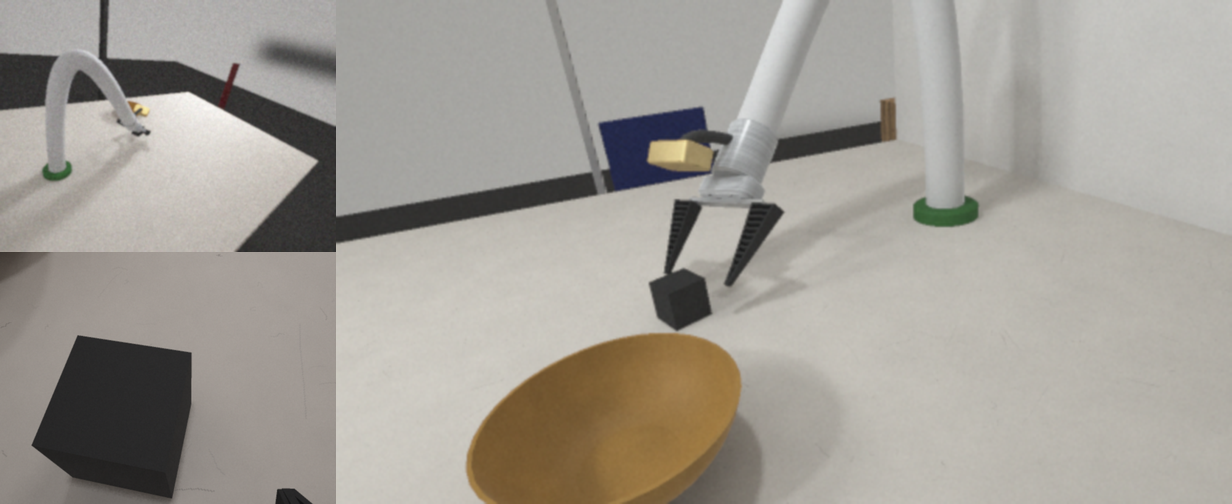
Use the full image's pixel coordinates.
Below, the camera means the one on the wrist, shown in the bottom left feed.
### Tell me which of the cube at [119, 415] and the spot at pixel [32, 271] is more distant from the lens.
Looks like the spot at pixel [32, 271].

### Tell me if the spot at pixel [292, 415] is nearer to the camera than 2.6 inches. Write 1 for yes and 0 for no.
0

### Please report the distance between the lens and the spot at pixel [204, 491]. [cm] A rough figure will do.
I'd estimate 14 centimeters.

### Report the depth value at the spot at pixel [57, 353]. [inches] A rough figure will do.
Depth: 7 inches.

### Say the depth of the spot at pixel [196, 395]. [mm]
Looks like 163 millimeters.

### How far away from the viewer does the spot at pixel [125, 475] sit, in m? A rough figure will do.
0.12 meters.

